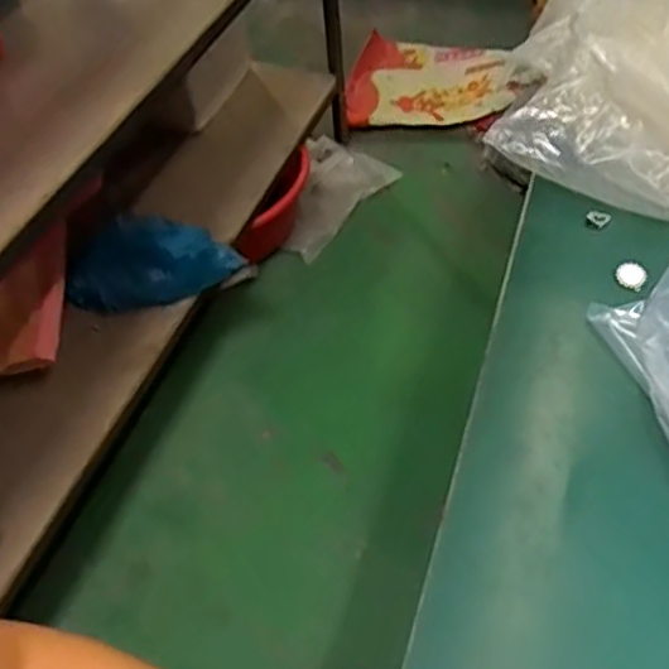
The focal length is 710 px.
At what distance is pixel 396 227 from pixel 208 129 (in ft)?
1.454

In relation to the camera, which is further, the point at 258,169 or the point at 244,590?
the point at 258,169

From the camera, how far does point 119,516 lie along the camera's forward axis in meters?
1.198

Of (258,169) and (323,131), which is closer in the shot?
(258,169)

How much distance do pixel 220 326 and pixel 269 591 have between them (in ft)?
1.722

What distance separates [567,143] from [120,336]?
2.647 feet

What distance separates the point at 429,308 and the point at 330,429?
1.025 feet

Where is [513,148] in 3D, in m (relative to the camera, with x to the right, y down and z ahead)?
(0.147, -0.154, 0.587)

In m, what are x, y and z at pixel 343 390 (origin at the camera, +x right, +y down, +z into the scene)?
(0.017, 0.104, 1.313)

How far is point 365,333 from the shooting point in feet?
4.500

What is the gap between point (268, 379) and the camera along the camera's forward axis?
1.352 meters

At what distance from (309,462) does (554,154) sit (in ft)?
2.635

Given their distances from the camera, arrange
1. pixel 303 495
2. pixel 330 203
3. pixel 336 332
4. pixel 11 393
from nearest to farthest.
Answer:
pixel 11 393
pixel 303 495
pixel 336 332
pixel 330 203

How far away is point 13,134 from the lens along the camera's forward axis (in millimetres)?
825

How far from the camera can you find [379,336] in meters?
1.366

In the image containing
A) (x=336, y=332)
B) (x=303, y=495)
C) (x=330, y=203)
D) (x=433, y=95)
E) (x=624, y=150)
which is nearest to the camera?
(x=624, y=150)

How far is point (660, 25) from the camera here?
2.395ft

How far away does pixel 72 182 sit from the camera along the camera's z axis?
2.782 ft

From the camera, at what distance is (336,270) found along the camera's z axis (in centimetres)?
147.7

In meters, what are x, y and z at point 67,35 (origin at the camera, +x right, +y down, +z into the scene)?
(-0.376, -0.420, 1.002)

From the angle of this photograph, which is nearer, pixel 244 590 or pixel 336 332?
pixel 244 590

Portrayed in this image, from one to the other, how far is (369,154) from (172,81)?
78.4 centimetres

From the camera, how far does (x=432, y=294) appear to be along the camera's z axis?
1.402m
